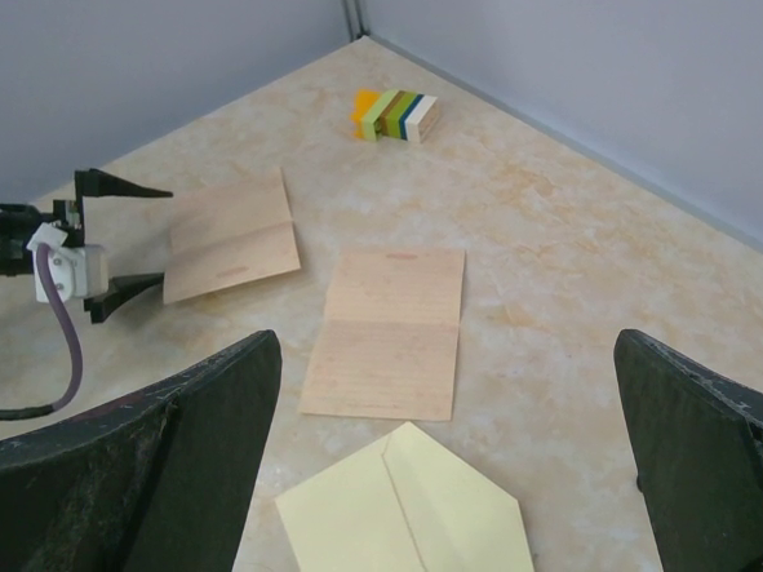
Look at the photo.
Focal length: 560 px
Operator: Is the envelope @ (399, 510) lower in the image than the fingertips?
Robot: Yes.
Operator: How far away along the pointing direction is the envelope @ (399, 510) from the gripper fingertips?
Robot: Roughly 0.059 m.
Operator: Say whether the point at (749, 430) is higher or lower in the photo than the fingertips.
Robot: Lower.
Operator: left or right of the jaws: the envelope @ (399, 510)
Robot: Left.
